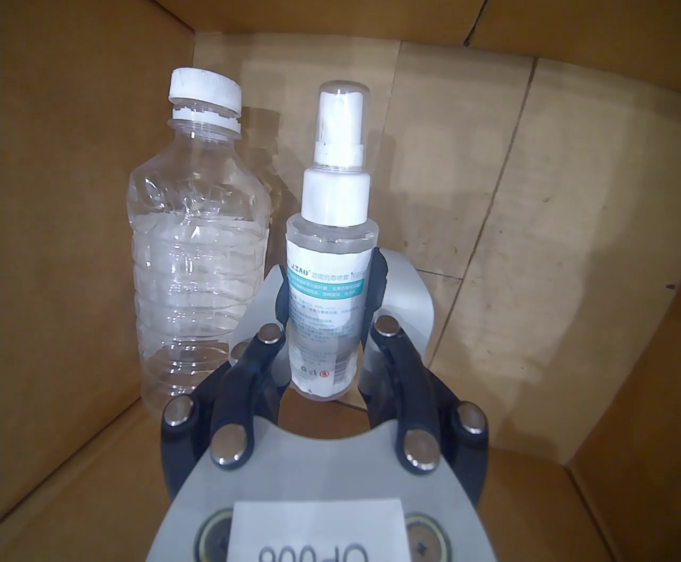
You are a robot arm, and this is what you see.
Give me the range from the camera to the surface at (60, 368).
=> 10.5cm
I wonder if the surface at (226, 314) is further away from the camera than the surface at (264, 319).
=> yes
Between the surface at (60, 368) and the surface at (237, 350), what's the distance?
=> 9.2cm
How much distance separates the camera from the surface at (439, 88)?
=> 11.4cm
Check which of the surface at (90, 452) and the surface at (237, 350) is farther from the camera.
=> the surface at (90, 452)
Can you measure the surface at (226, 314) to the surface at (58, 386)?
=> 7.8cm
